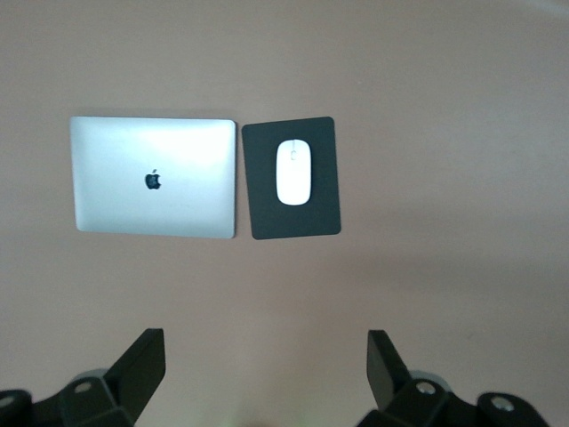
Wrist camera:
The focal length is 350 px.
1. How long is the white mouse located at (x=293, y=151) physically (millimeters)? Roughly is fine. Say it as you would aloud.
One hundred thirteen millimetres.
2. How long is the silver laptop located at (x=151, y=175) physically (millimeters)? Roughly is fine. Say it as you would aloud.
Three hundred nine millimetres.
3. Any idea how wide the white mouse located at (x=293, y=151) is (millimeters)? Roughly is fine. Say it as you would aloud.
Fifty-nine millimetres.
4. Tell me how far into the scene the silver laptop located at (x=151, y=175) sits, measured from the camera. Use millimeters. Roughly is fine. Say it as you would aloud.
Six hundred twenty-eight millimetres.
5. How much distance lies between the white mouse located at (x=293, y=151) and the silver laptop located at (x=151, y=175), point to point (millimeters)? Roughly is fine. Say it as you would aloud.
Two hundred sixty-four millimetres.
